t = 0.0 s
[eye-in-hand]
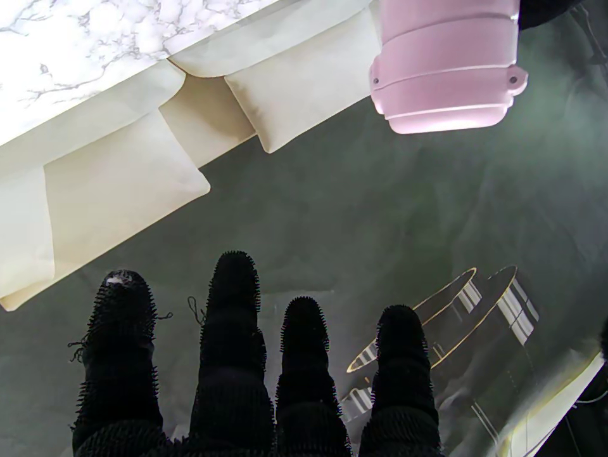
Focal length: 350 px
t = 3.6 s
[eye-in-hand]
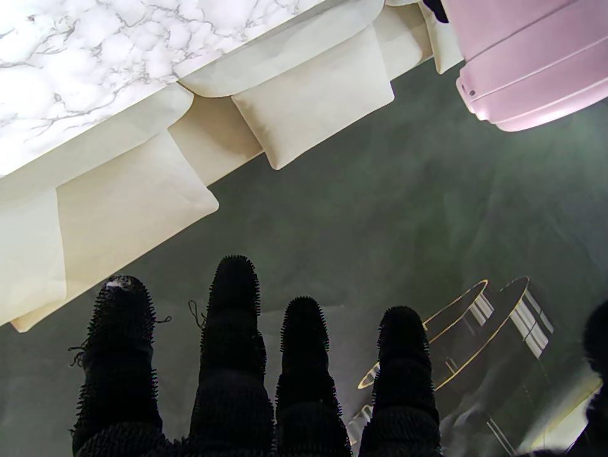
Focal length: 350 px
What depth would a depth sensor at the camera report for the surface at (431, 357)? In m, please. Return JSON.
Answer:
{"value_m": 0.719}
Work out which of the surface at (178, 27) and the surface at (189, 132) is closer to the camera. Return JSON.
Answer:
{"value": "surface at (178, 27)"}
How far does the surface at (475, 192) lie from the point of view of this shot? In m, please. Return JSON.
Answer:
{"value_m": 0.809}
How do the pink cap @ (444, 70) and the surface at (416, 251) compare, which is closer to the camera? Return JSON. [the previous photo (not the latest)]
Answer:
{"value": "pink cap @ (444, 70)"}
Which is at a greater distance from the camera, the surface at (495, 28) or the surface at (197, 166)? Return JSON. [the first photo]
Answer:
{"value": "surface at (197, 166)"}
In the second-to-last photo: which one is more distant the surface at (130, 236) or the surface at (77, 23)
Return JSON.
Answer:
{"value": "surface at (130, 236)"}
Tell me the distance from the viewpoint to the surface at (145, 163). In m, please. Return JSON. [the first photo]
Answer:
{"value_m": 0.538}
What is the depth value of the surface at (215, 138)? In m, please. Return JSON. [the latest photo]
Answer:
{"value_m": 0.589}
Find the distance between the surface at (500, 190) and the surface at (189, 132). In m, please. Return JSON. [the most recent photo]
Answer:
{"value_m": 0.705}
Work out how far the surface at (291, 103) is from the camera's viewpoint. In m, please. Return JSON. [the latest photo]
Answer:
{"value_m": 0.642}
